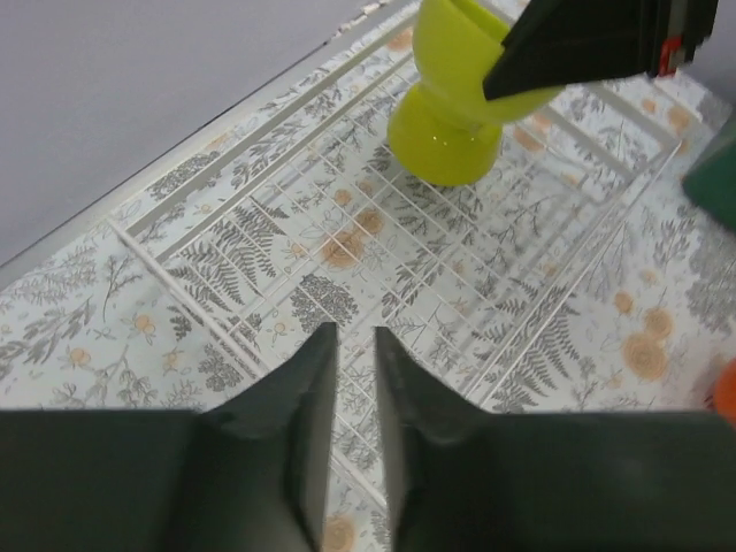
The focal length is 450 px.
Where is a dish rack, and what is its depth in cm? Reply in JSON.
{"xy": [320, 230], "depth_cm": 44.9}
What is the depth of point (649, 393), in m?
0.424
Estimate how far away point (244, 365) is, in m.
0.396
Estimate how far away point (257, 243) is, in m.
0.438
